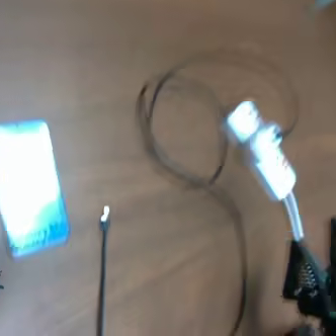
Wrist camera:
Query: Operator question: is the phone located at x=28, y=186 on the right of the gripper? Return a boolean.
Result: False
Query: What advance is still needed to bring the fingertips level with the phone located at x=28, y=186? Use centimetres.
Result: 28.9cm
